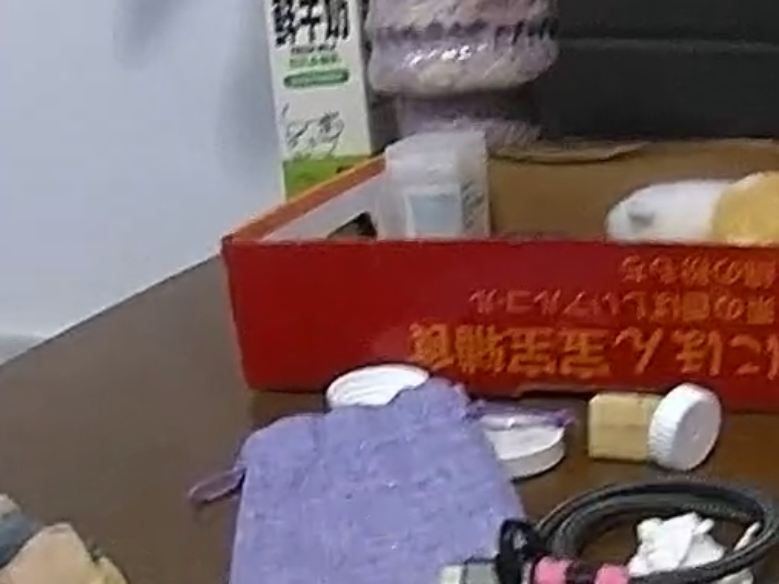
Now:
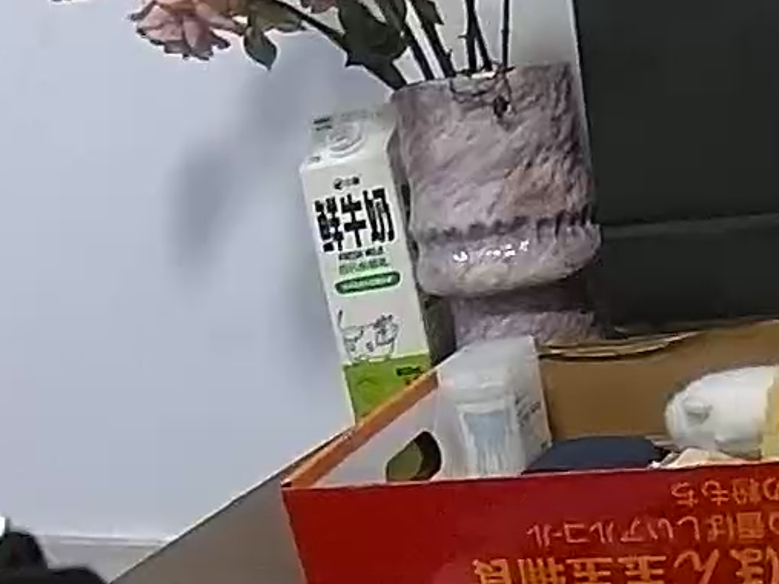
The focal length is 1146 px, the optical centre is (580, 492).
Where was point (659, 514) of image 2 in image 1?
[605, 289]
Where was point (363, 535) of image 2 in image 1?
[301, 293]
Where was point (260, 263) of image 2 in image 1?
[208, 55]
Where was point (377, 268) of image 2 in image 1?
[327, 64]
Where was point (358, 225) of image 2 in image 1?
[314, 20]
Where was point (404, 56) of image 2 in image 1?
out of view
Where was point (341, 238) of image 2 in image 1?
[295, 33]
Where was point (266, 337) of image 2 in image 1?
[205, 135]
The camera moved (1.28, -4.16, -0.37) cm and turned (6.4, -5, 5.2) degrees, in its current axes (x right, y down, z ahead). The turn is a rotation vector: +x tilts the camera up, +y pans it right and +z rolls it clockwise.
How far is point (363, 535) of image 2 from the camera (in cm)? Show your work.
Match in image 1: (301, 293)
Lens distortion: too large to triangulate
Estimated depth: about 50.3 cm
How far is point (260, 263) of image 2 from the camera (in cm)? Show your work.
Match in image 1: (208, 55)
Lens distortion: too large to triangulate
Estimated depth: about 99.4 cm
